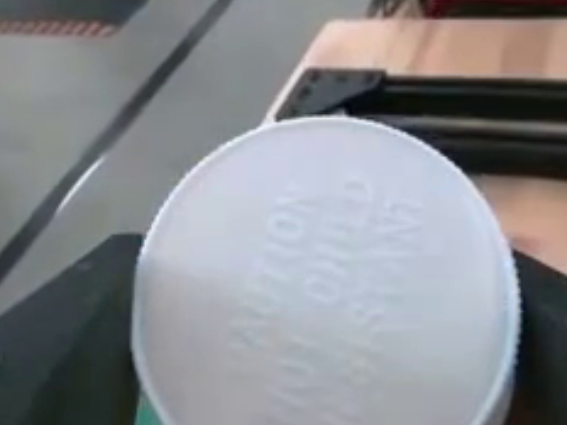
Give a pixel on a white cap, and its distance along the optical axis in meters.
(326,311), 0.093 m
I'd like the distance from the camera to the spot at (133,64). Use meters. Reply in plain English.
From the viewpoint of this photo, the spot at (133,64) is 2.459 m away.
